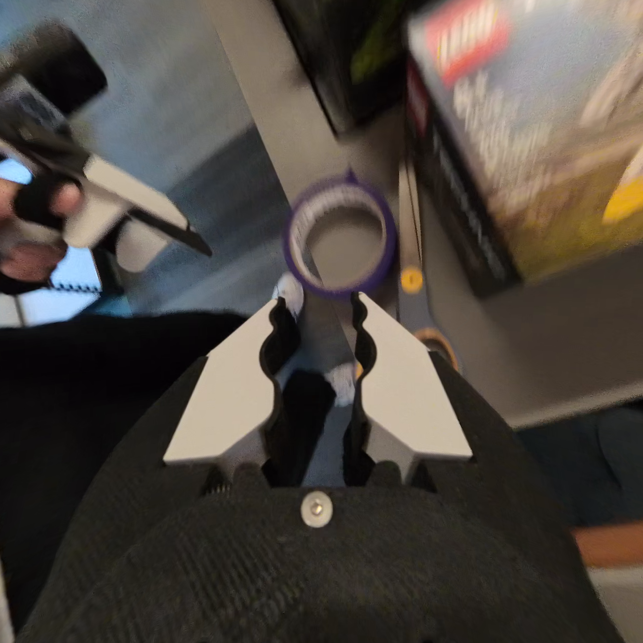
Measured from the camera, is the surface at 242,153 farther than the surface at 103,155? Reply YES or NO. NO
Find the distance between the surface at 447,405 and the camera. about 3.0 inches
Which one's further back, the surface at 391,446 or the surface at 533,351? the surface at 533,351
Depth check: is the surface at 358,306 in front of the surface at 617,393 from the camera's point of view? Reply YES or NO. YES
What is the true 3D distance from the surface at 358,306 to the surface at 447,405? about 2.3 inches
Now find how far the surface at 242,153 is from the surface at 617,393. about 49.0 inches
